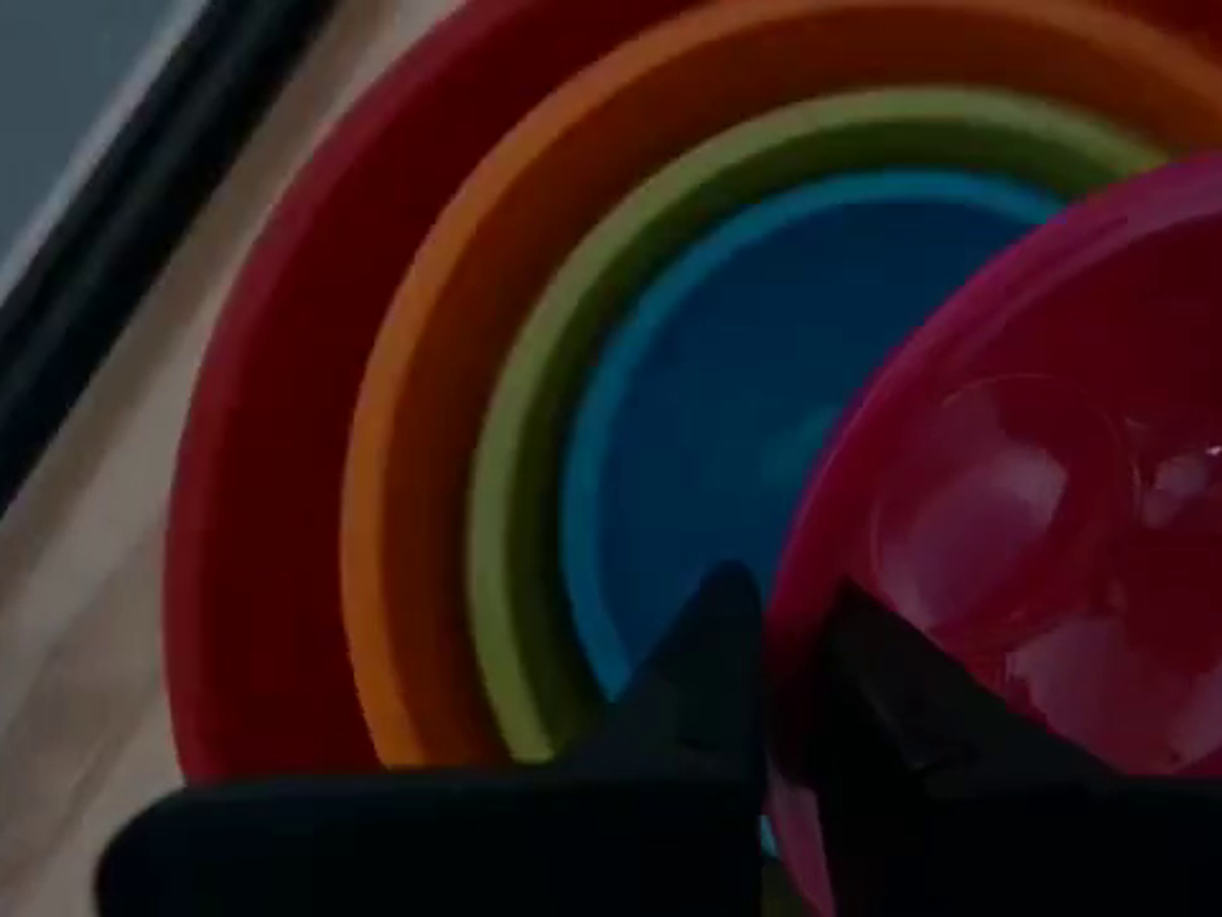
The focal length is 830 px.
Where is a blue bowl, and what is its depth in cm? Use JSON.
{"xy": [767, 319], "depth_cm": 18.6}
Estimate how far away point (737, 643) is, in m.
0.081
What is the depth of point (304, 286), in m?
0.146
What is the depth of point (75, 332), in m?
0.240
